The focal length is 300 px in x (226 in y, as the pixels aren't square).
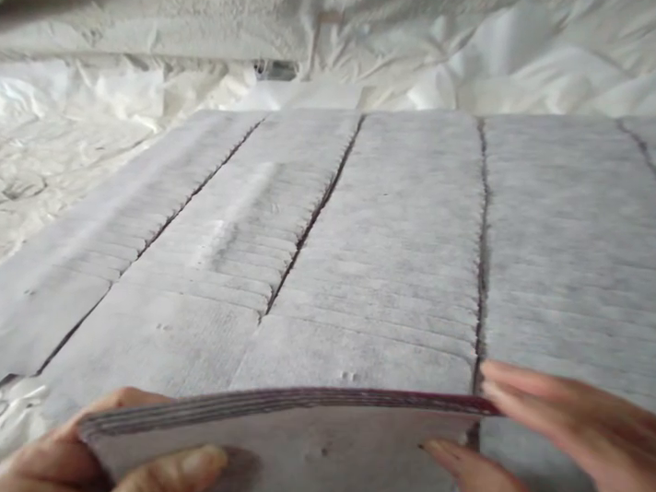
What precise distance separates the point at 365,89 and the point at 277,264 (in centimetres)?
50.7

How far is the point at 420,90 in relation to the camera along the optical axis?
57.4 cm

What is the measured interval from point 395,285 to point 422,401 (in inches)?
6.61

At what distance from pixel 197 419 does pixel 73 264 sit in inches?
11.68

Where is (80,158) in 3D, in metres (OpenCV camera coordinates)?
(-0.467, -0.221, 0.512)

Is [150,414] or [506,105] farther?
[506,105]

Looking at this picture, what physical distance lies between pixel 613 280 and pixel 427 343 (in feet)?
0.57

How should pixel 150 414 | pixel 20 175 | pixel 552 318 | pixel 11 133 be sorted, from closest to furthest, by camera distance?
pixel 150 414 < pixel 552 318 < pixel 20 175 < pixel 11 133

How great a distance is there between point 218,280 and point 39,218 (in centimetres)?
36.0

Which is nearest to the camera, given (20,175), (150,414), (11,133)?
(150,414)

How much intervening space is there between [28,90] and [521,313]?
1.12 m

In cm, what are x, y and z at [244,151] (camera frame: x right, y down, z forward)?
(-12.6, -18.2, 44.6)

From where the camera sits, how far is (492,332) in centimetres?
24.4

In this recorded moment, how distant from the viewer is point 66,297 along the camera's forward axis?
9.58 inches

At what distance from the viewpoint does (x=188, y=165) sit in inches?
16.54

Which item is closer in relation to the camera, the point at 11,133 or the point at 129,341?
the point at 129,341

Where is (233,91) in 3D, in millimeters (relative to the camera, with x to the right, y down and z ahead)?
(-199, -412, 632)

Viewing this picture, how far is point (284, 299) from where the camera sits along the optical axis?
9.98 inches

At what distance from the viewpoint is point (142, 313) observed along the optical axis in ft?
0.76

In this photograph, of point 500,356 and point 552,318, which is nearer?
point 500,356

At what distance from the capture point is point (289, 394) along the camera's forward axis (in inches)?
4.03

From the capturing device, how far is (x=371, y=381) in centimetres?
20.8

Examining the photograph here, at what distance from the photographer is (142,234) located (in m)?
0.31
